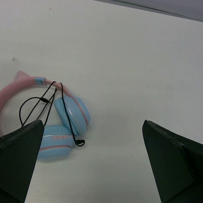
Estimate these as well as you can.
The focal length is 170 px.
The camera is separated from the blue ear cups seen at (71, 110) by 31 centimeters.
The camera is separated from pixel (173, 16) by 61 centimeters.
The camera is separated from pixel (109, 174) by 37 centimeters.
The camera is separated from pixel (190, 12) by 62 centimeters.
